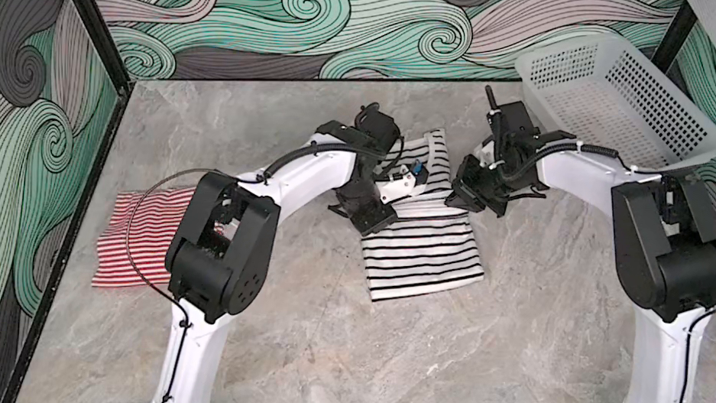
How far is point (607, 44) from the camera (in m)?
1.179
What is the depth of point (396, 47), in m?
1.217
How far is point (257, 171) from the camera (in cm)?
60.9
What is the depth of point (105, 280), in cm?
92.9
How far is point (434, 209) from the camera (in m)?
0.984
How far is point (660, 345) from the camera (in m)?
0.581
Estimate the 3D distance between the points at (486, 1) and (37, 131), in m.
0.874
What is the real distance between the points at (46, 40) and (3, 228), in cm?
33.2
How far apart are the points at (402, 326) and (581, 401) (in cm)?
28.0
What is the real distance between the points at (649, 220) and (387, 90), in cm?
73.7
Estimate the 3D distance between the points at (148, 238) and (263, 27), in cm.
48.5
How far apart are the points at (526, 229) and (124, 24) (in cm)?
90.3
